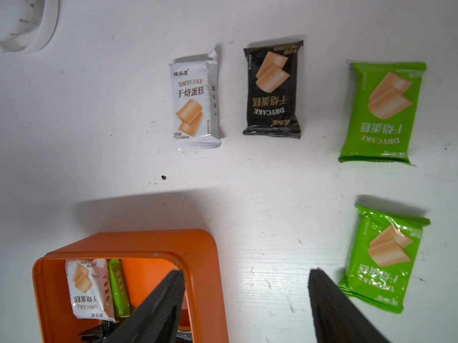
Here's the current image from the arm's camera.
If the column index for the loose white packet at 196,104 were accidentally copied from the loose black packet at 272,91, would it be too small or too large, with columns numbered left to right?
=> too large
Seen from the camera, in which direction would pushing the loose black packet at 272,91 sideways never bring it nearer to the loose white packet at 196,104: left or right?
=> right
